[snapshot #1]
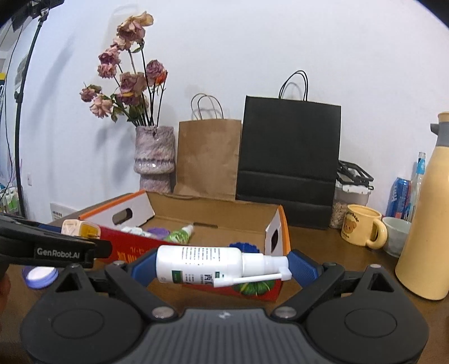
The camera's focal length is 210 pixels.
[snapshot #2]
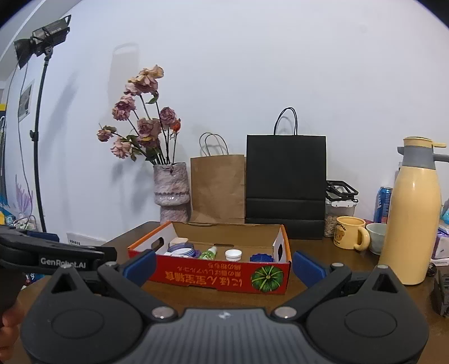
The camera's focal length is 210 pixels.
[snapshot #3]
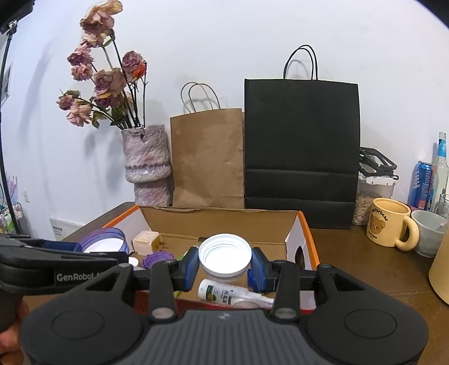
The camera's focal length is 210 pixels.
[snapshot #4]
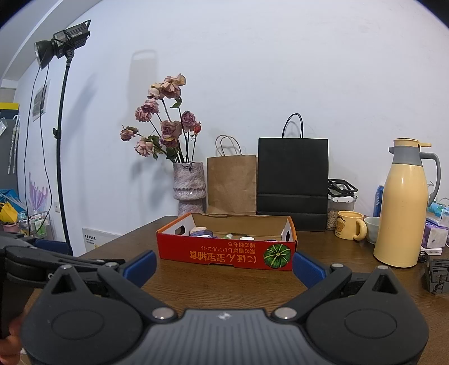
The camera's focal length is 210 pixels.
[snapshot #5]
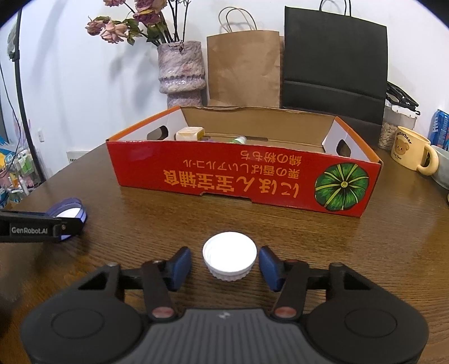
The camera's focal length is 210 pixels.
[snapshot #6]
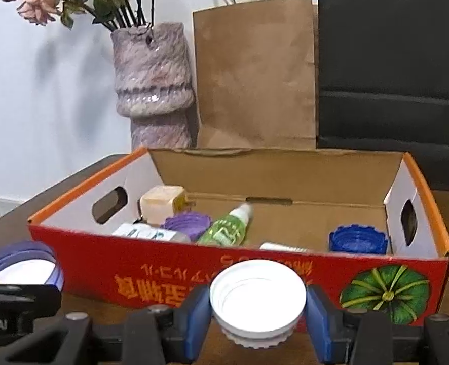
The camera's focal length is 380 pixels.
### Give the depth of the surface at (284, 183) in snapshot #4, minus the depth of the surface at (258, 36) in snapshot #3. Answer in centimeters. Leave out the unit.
28.2

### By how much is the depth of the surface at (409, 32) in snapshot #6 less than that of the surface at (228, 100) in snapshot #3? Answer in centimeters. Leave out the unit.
9.0

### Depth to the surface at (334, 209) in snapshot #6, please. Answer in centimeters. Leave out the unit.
42.6

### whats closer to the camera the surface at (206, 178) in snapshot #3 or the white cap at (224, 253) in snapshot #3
white cap at (224, 253) in snapshot #3

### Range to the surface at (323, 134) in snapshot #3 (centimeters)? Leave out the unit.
37.8

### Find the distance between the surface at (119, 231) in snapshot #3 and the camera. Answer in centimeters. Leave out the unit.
21.1

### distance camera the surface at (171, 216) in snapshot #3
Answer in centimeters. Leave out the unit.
41.2

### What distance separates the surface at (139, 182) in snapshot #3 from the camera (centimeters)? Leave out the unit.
51.0

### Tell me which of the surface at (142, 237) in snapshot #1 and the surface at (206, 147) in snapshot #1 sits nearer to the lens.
surface at (142, 237) in snapshot #1

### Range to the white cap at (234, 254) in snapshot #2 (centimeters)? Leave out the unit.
50.3

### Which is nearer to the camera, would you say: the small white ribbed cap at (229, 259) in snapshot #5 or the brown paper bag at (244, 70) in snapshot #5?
small white ribbed cap

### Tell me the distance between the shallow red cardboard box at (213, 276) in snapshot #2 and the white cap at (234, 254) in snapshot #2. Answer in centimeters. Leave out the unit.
14.1

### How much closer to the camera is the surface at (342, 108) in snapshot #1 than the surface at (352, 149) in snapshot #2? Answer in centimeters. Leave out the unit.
12.7

